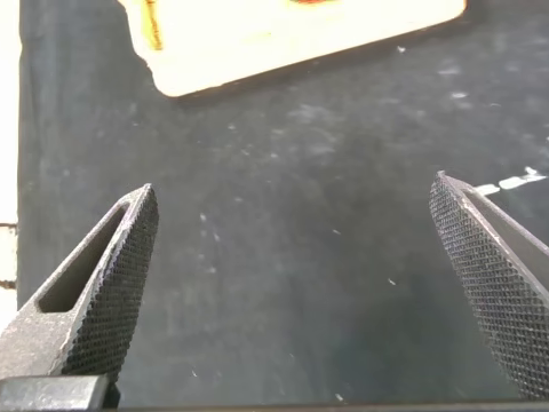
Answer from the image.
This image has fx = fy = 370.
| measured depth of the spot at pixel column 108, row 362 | 3.3 inches |
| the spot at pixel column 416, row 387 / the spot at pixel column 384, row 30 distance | 15.4 inches |
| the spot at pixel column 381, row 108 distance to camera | 16.8 inches |
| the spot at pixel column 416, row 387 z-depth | 12.8 inches |
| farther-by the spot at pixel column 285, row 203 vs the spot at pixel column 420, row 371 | 2.5 inches |
